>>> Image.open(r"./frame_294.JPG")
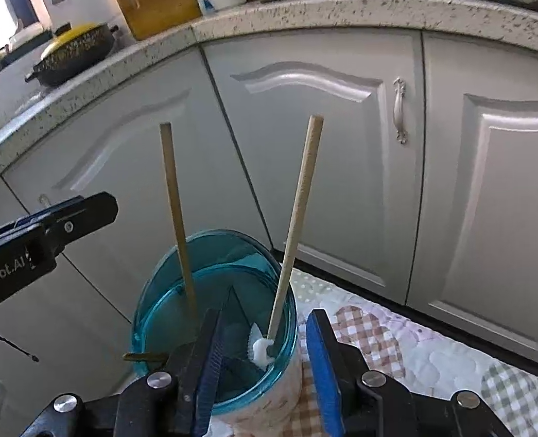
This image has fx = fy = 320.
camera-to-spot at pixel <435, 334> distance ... 26.1 centimetres
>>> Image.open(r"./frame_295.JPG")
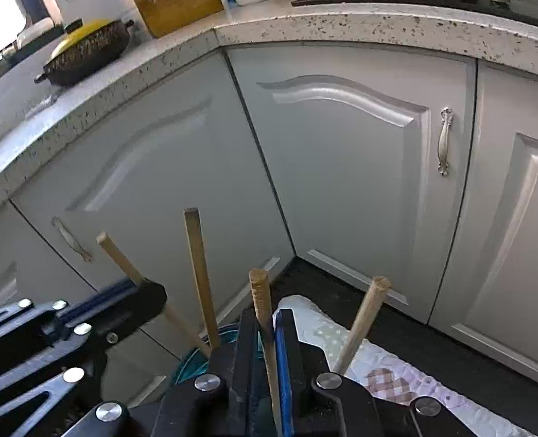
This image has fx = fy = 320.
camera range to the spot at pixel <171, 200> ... 59.9 centimetres
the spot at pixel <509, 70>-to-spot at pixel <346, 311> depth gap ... 60.6 centimetres
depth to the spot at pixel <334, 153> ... 56.1 centimetres
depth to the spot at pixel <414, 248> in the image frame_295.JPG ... 57.4 centimetres
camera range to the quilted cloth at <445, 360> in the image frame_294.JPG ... 23.8 centimetres
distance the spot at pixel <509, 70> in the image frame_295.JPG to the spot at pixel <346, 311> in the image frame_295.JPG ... 74.3 centimetres
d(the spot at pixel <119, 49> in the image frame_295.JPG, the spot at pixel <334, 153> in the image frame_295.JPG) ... 61.0 centimetres
